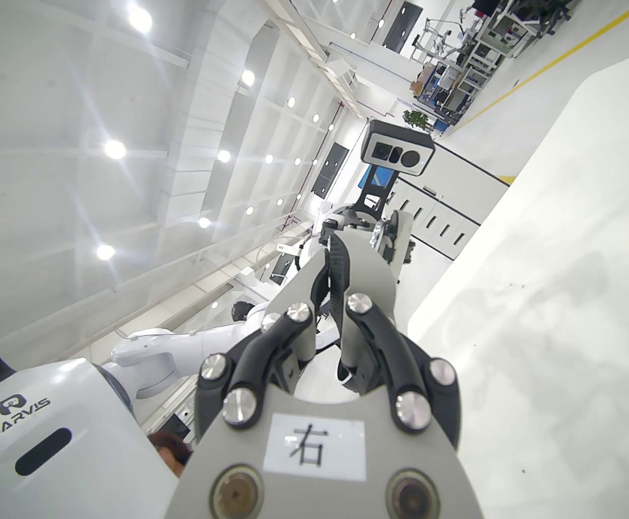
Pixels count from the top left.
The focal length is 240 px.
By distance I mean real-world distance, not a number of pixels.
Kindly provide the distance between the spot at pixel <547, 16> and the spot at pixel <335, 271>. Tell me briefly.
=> About 4.97 meters.
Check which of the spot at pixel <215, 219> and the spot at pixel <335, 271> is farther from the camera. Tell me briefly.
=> It's the spot at pixel <215, 219>.
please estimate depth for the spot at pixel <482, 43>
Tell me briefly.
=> The spot at pixel <482, 43> sits about 3.84 meters away.
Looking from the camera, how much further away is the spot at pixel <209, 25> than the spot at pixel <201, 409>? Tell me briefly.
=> Looks like 2.61 meters.
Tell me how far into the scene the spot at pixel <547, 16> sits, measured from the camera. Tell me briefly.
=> Around 2.64 meters.
